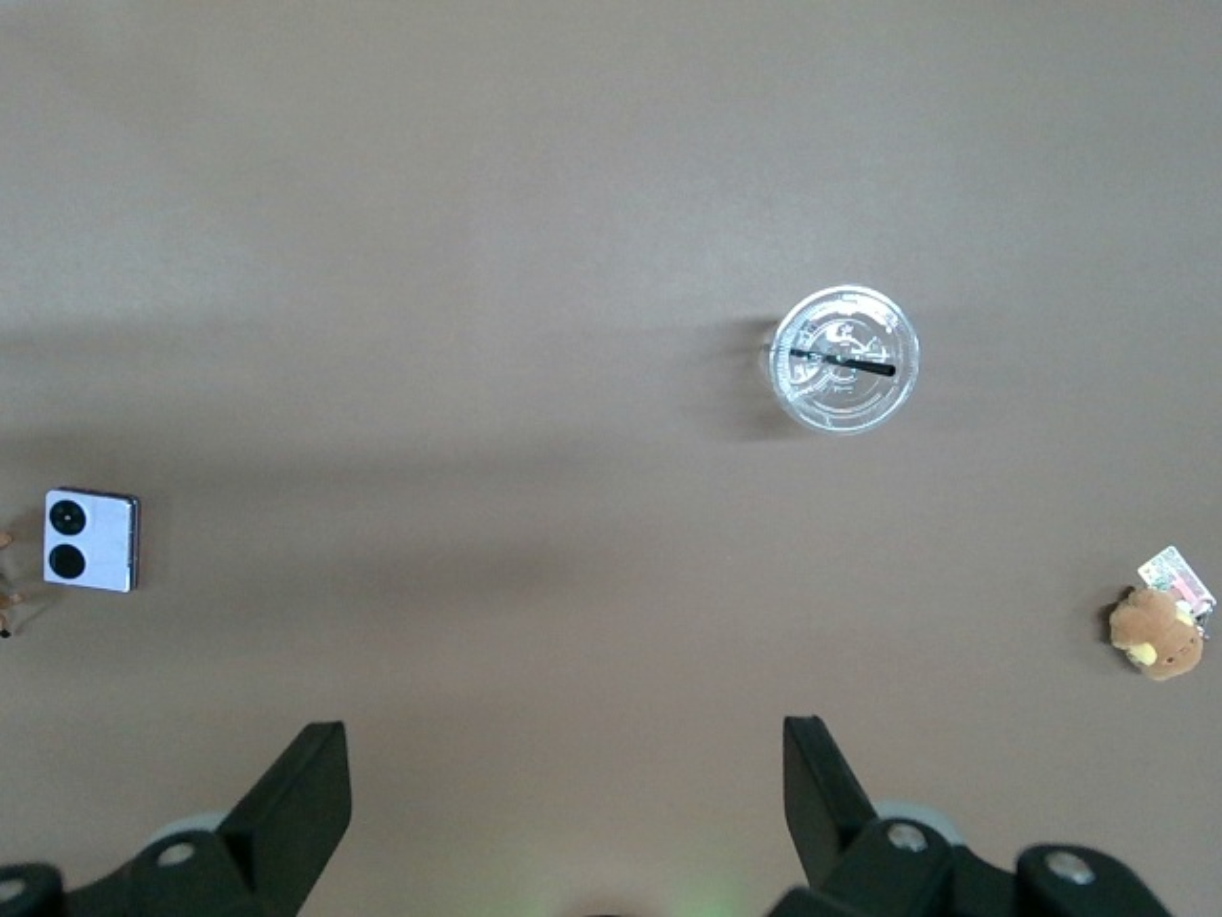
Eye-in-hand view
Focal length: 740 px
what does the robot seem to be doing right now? its gripper is open over the table, maybe about to pick something up, but it isn't holding anything yet.
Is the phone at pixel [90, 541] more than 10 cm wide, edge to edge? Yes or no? no
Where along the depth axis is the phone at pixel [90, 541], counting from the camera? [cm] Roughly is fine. 65 cm
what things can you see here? clear cup, flip phone, brown plush toy with a tag, gripper fingers, part of a tan object
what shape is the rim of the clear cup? it's round, like a circle.
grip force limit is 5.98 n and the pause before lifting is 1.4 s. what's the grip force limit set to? the grip force limit is 5.98 n.
